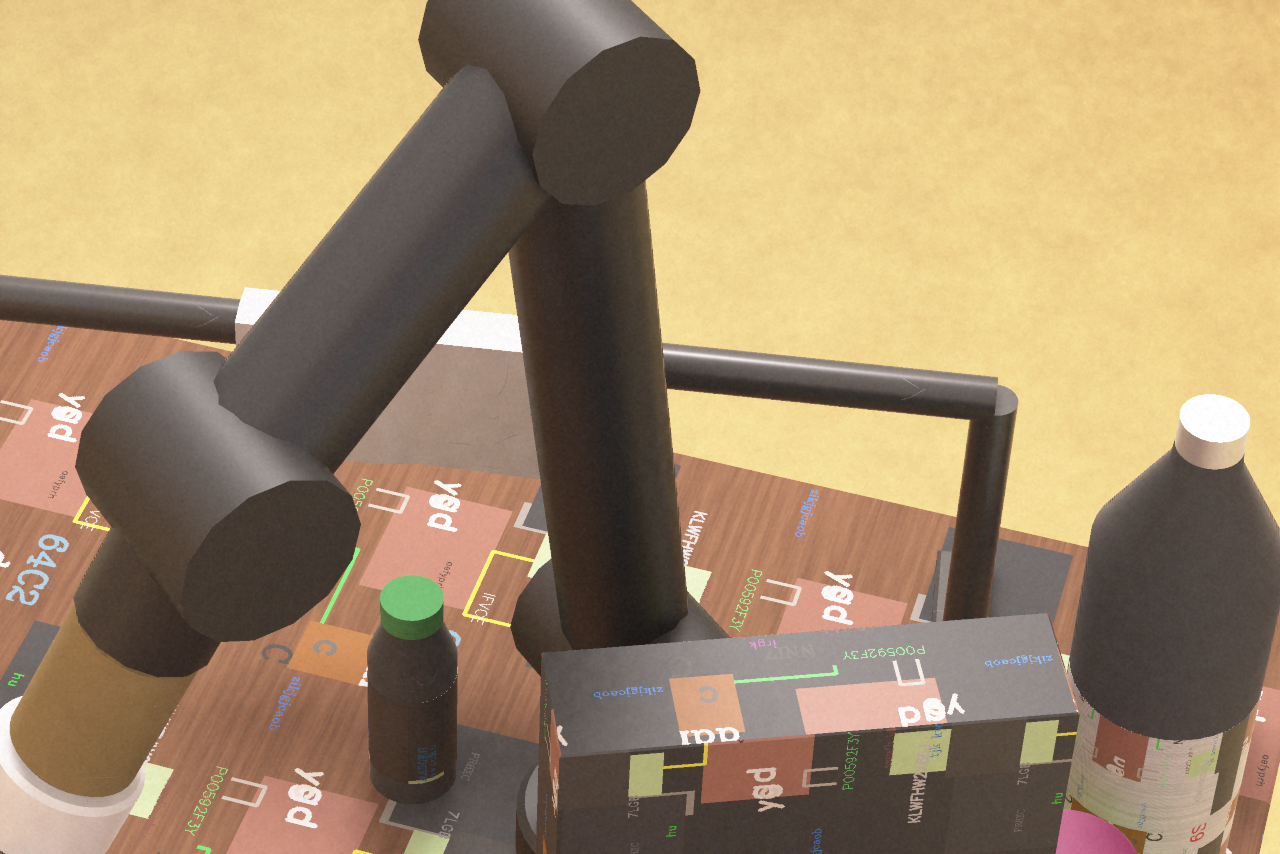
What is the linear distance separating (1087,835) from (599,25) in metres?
0.476

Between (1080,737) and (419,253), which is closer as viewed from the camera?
(419,253)

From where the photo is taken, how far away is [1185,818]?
1.700 meters

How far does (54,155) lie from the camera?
3355mm

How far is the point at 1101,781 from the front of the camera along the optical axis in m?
1.695

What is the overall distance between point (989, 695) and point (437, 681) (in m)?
0.373

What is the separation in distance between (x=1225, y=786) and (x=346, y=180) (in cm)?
177.1

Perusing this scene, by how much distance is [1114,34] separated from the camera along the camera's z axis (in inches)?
139.62

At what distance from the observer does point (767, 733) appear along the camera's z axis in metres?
1.459

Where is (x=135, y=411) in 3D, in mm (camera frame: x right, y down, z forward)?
(-189, -6, 1392)

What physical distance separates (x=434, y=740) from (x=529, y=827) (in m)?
0.066

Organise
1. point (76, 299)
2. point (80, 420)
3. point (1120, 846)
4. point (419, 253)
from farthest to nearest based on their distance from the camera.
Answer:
1. point (80, 420)
2. point (76, 299)
3. point (1120, 846)
4. point (419, 253)

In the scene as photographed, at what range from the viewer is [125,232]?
328.1cm

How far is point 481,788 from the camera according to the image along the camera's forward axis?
6.006 feet

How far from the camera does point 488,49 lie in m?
1.417

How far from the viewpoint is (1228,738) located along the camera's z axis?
1673 millimetres

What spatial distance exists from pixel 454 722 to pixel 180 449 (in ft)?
1.494

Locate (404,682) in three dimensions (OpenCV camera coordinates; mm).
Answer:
(-112, 121, 1763)

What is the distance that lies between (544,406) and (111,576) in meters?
0.228

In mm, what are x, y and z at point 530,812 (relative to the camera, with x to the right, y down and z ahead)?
(-52, 184, 1775)

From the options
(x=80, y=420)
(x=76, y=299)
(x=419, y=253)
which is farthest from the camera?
(x=80, y=420)

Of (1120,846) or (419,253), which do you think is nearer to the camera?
(419,253)

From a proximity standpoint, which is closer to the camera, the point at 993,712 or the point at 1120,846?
the point at 993,712
